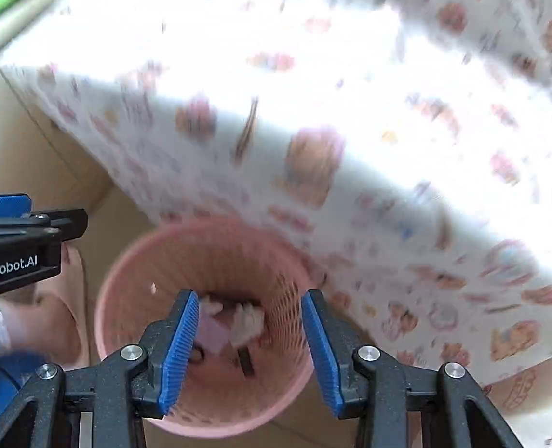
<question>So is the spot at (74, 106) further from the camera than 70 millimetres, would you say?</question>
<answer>yes</answer>
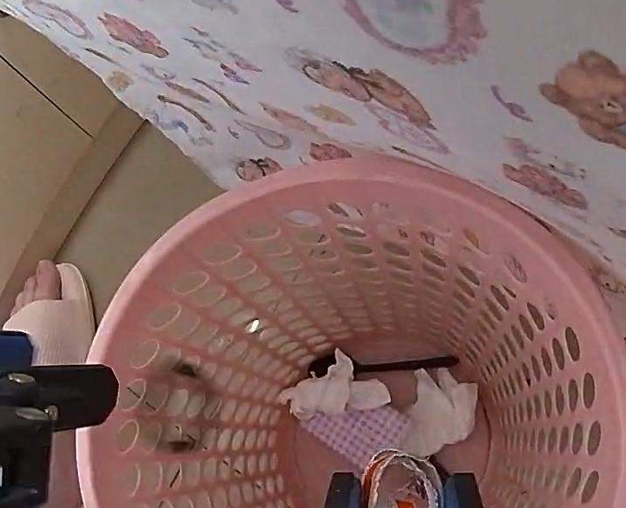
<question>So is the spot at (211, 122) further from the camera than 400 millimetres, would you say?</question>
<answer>no</answer>
